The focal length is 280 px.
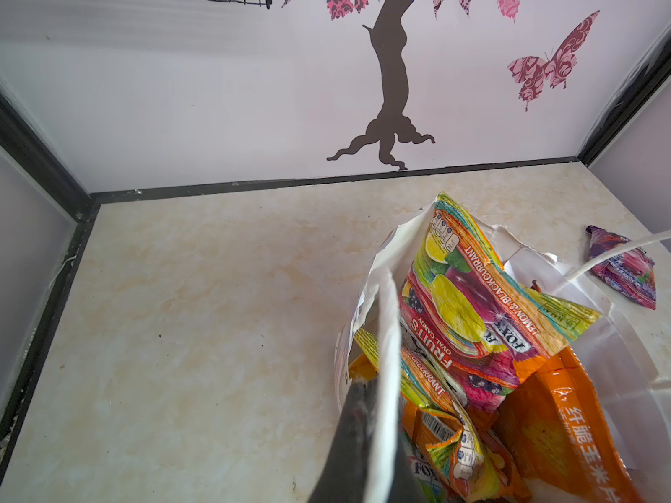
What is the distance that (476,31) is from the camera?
1.528ft

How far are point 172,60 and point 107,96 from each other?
0.373ft

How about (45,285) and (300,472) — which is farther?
(45,285)

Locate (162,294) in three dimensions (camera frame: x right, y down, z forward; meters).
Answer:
(-0.256, 0.060, 0.452)

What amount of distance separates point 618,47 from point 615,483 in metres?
0.793

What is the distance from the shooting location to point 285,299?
0.454 meters

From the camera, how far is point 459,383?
0.200 metres

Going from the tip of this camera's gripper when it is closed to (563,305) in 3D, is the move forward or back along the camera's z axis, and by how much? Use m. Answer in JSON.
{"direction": "forward", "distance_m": 0.063}

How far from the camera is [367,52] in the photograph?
1.517 ft

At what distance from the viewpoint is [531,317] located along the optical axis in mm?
163

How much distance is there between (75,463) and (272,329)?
9.31 inches

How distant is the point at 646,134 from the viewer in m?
0.599

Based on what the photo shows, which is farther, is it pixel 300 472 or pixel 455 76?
pixel 455 76

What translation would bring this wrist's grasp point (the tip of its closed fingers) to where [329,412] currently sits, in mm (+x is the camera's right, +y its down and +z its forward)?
(-15, 147, 276)

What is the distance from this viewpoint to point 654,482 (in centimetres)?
14.0

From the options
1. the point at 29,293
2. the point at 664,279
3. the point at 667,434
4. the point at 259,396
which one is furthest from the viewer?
the point at 664,279

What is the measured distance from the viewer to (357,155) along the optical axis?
2.010 ft

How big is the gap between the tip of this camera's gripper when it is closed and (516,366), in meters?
0.137

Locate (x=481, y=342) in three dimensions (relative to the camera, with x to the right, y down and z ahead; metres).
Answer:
(0.100, 0.058, 0.185)

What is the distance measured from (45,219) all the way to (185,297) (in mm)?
272

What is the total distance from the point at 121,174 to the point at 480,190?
28.34 inches

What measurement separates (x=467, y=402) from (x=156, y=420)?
0.361 m

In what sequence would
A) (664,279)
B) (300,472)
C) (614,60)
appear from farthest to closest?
(614,60) > (664,279) > (300,472)

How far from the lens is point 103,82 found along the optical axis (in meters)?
0.434

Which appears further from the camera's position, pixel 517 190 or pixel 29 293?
pixel 517 190

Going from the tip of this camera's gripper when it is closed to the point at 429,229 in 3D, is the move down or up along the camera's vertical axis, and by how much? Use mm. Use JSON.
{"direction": "up", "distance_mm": 64}

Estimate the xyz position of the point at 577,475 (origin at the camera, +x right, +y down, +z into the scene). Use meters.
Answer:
(0.156, 0.136, 0.171)
